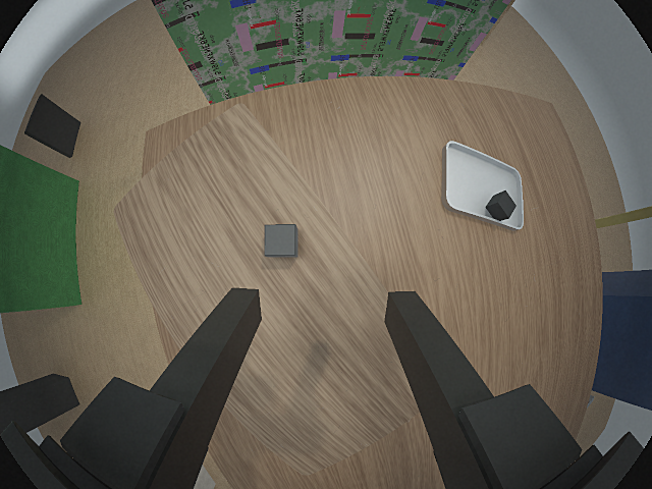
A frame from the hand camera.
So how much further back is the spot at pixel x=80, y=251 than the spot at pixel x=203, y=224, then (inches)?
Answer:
28.6 in
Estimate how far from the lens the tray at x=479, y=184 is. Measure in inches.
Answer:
10.0 in
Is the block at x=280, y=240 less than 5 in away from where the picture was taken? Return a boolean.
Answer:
false
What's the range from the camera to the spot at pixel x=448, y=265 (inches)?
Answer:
9.6 in
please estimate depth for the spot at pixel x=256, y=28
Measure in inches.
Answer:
14.0 in
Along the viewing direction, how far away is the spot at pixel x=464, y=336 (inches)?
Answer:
9.3 in
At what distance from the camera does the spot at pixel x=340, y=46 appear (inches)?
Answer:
18.4 in
